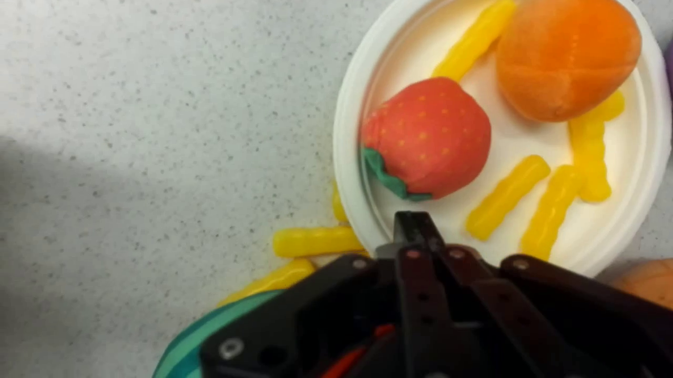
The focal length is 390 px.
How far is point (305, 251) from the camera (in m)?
0.19
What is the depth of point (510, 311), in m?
0.09
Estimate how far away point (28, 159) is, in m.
0.17
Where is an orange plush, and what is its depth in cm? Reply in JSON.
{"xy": [568, 58], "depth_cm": 15.2}
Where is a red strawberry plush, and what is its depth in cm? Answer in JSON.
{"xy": [429, 137], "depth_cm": 15.2}
